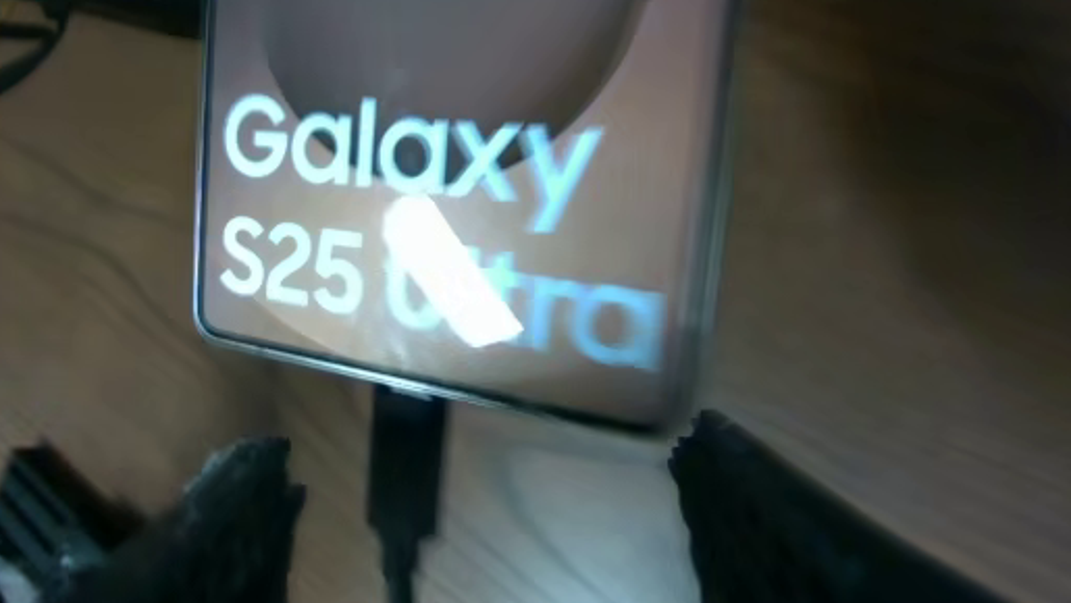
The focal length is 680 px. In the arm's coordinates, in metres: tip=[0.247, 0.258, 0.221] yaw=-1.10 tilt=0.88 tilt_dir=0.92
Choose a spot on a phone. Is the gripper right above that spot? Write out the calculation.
Phone: pixel (471, 17)
Going straight down, the gripper lands at: (715, 482)
Error right in the picture ≈ 0.014 m (measured parallel to the ground, though from here the point appears left of the landing spot)
Error up in the picture ≈ 0.059 m
Picture right, in the arm's axes = (cos(yaw), sin(yaw)) = (cos(-1.10), sin(-1.10)) = (0.454, -0.891)
Picture up, in the arm's axes = (-sin(yaw), cos(yaw)) = (0.891, 0.454)
Move = error right * picture right + error up * picture up = 0.014 * (0.454, -0.891) + 0.059 * (0.891, 0.454) = (0.059, 0.014) m
New position = tip + move = (0.247, 0.258) + (0.059, 0.014) = (0.306, 0.272) m
Distance to move = sqrt(0.059^2 + 0.014^2) = 0.061 m
Lined up (within 0.02 m)? 0.061 >= 0.02, so no
